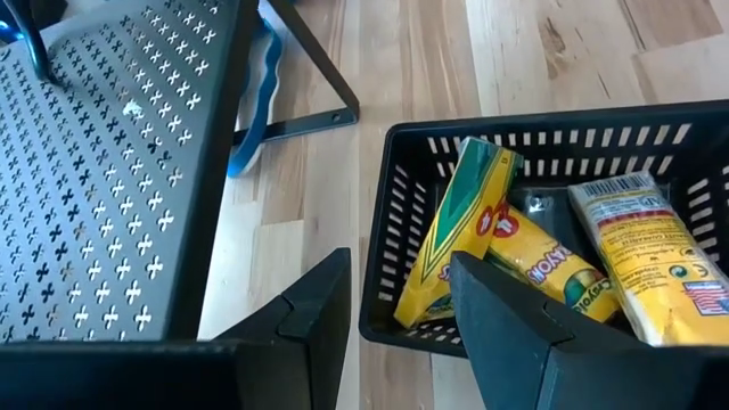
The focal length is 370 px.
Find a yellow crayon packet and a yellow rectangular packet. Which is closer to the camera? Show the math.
Yellow crayon packet: pixel (474, 203), depth ≈ 16.5 cm
Yellow rectangular packet: pixel (669, 283), depth ≈ 13.5 cm
Depths: 13.5 < 16.5
Closer to the camera: yellow rectangular packet
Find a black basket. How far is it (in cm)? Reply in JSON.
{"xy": [581, 146], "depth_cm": 17.7}
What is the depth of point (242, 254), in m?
0.281
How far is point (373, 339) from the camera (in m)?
0.165
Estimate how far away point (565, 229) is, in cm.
19.2
